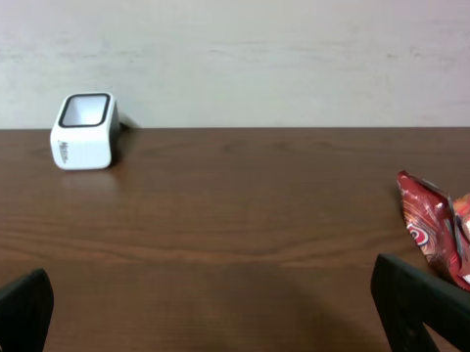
Prompt: What is the separation between the fingertips and the snack packet at (434, 229) (centimetres)? Roughly is fine. Say it as you would aloud.
Response: thirty-four centimetres

